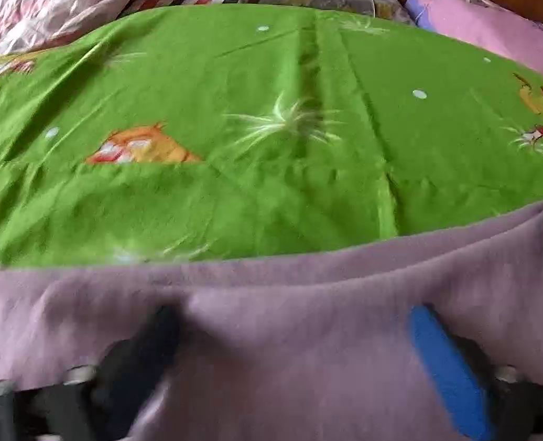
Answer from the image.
> Please tell me the depth of the lilac knit pants seen at x=288, y=392 as seen from the camera. I need it in centimetres. A rough figure will do. Answer in a sentence.
The lilac knit pants seen at x=288, y=392 has a depth from the camera of 10 centimeters.
> Depth reading at the green bed cover seen at x=276, y=129 in centimetres? A rough figure will do. Answer in a sentence.
The green bed cover seen at x=276, y=129 has a depth from the camera of 19 centimeters.
> Depth check: is pixel x=407, y=8 in front of pixel x=316, y=231 from the camera's point of view?
no
